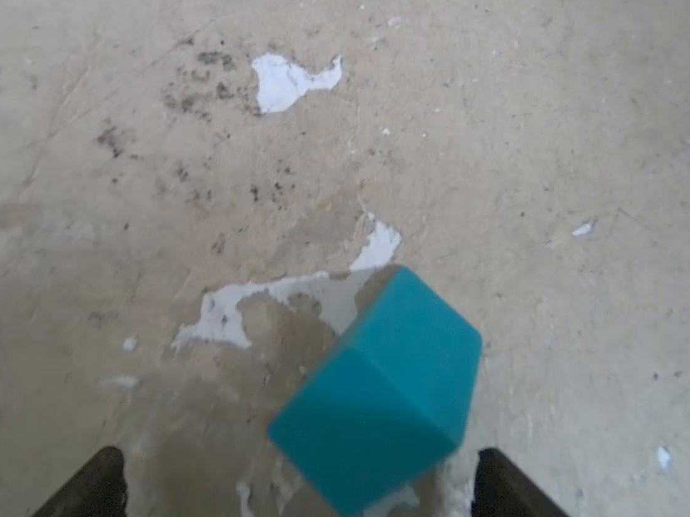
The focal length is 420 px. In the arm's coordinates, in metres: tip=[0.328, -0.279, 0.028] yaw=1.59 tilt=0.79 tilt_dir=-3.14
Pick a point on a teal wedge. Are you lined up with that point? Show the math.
Teal wedge: at (375, 393)
Going straight down, the gripper lands at: (294, 468)
Offset right in the image ≈ 0.017 m
Offset up in the image ≈ 0.017 m
Image right, in the arm's axes = (cos(yaw), sin(yaw)) = (cos(1.59), sin(1.59)) = (-0.019, 1.000)
Image up, in the arm's axes = (-sin(yaw), cos(yaw)) = (-1.000, -0.019)
Move = offset right × image right + offset up × image up = 0.017 × (-0.019, 1.000) + 0.017 × (-1.000, -0.019) = (-0.017, 0.017) m
New position = tip + move = (0.328, -0.279) + (-0.017, 0.017) = (0.311, -0.262) m
Distance to move = √((-0.017)² + 0.017²) = 0.024 m
Lined up (within 0.02 m)? 0.024 ≥ 0.02, so no
